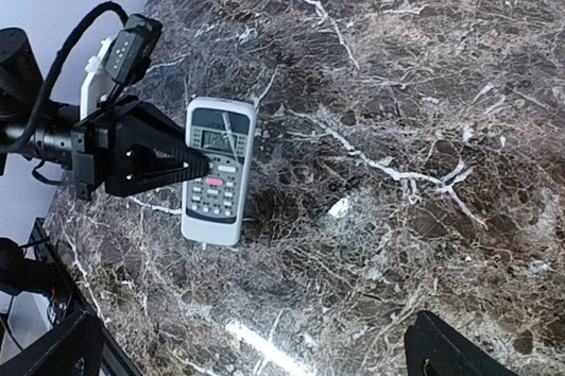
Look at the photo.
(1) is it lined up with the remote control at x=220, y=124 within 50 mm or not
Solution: yes
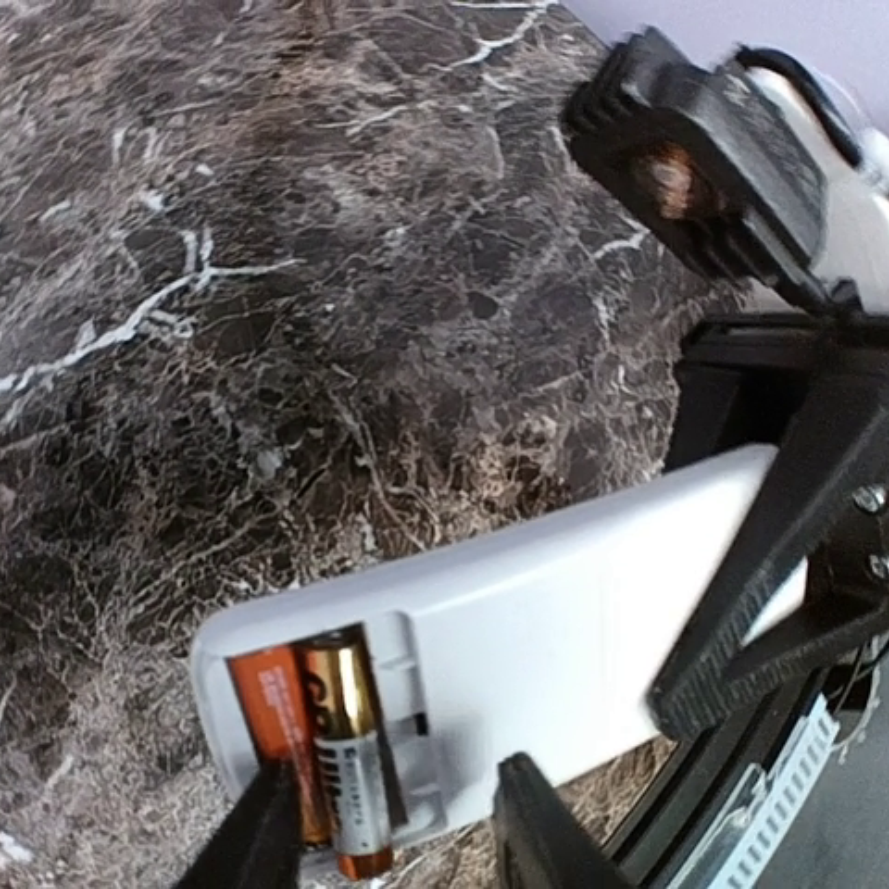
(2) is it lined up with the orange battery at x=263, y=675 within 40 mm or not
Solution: yes
